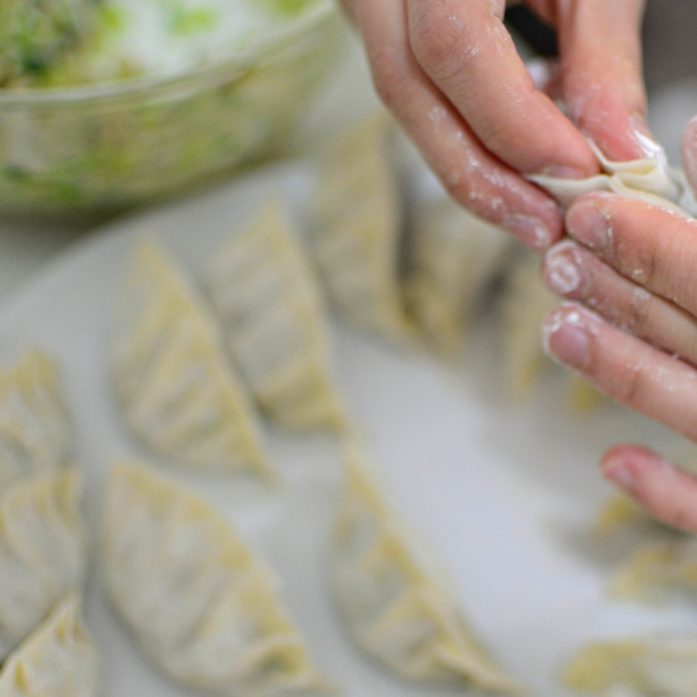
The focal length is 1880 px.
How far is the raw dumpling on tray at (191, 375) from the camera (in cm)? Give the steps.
Endpoints: (147, 239), (250, 474)
Physical size ~ 7.5 cm
Apparent size = sqrt((250 - 147)**2 + (474 - 239)**2) = 257 px
Depth = focal length * physical size / apparent size = 1880 * 7.5 / 257 = 54.9 cm
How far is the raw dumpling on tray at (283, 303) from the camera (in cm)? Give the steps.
Endpoints: (254, 214), (338, 432)
Physical size ~ 7.0 cm
Apparent size = sqrt((338 - 254)**2 + (432 - 214)**2) = 234 px
Depth = focal length * physical size / apparent size = 1880 * 7.0 / 234 = 56.2 cm
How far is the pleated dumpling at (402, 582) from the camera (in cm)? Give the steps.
Endpoints: (346, 444), (512, 693)
Physical size ~ 8.3 cm
Apparent size = sqrt((512 - 346)**2 + (693 - 444)**2) = 299 px
Depth = focal length * physical size / apparent size = 1880 * 8.3 / 299 = 52.2 cm
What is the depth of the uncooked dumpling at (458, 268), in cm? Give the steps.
Endpoints: (499, 229), (436, 353)
Physical size ~ 4.2 cm
Apparent size = sqrt((499 - 436)**2 + (353 - 229)**2) = 139 px
Depth = focal length * physical size / apparent size = 1880 * 4.2 / 139 = 56.8 cm
